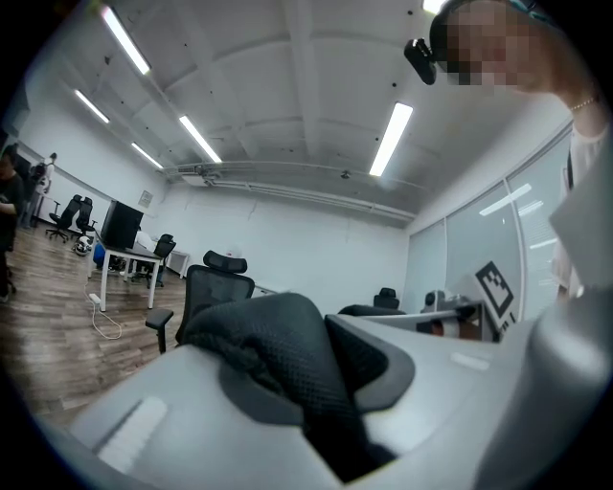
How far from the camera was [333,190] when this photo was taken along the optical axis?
331.3cm

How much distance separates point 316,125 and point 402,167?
6.504 ft

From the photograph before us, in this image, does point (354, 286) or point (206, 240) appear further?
point (206, 240)

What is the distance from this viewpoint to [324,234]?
3287 millimetres

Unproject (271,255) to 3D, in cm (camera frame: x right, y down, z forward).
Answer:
(-87.3, 27.3, 324.0)

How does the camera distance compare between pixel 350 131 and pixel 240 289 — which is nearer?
pixel 240 289

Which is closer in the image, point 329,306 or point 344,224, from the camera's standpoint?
point 329,306

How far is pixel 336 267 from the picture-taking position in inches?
120.53

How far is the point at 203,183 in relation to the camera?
3.651 meters

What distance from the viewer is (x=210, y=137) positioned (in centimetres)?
273.3

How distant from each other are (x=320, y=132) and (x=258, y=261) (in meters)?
3.108

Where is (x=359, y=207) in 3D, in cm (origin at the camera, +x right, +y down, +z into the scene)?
(106.2, -76.8, 292.4)

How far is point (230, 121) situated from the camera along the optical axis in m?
2.213

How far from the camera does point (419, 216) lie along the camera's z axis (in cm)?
254.4

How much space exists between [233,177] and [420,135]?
4539 mm

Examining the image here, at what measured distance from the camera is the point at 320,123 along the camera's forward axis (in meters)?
2.294

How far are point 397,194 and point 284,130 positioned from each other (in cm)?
295.6

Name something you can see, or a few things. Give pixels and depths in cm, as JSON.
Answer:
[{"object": "chair", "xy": [213, 282], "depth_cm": 97.2}]
